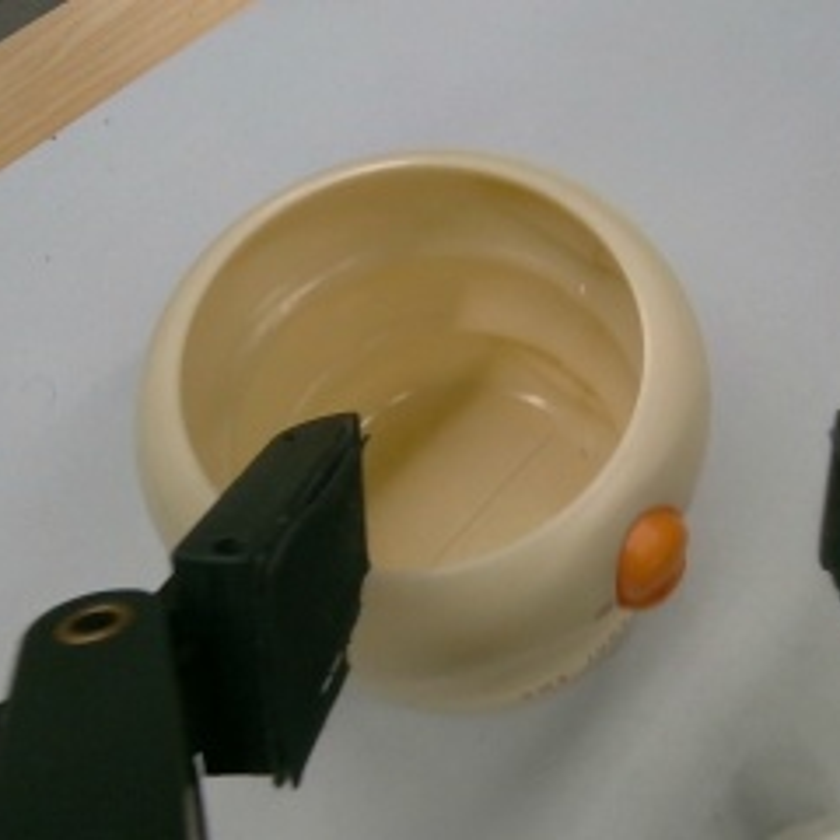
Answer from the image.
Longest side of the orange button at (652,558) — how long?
I'd say 0.6 in.

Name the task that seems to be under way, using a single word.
Grasping

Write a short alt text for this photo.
A black gripper finger reaches over the rim of an empty, rounded cream-colored pot on a pale surface.

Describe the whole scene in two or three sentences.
A round, glossy cream container with an open top sits on a pale gray surface, with a raised orange bump on its outer side. A black gripper finger overlaps its near left rim, and a bit of another dark part shows at the right edge. A strip of light wood crosses the top left corner.

